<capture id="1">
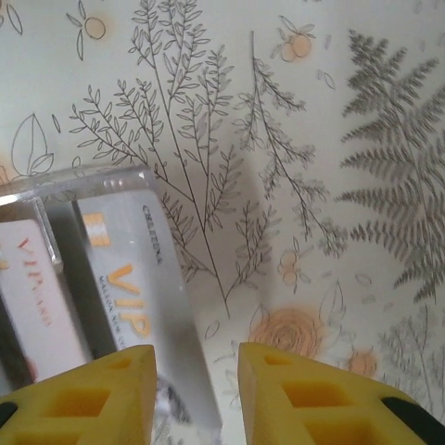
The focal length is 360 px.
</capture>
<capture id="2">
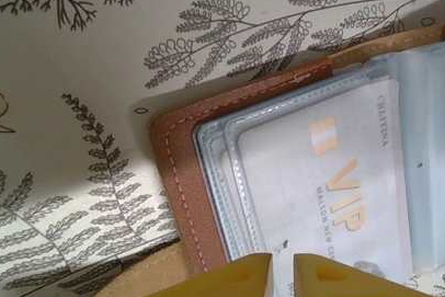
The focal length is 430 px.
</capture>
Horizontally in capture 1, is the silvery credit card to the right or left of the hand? Left
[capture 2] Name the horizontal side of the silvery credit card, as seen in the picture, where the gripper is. Left
